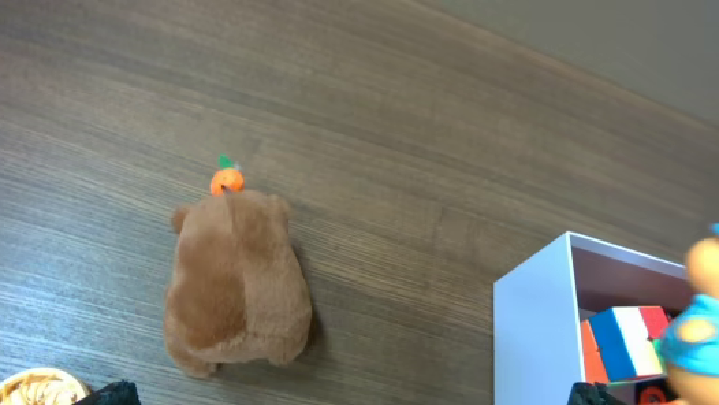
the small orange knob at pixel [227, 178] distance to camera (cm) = 28.5
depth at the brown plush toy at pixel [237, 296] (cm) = 21.7
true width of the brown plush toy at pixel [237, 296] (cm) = 6.7
